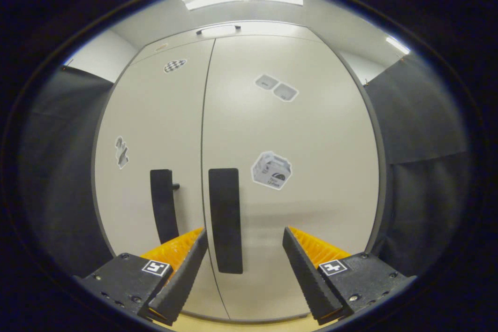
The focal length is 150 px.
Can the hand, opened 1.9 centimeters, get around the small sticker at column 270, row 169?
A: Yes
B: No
B
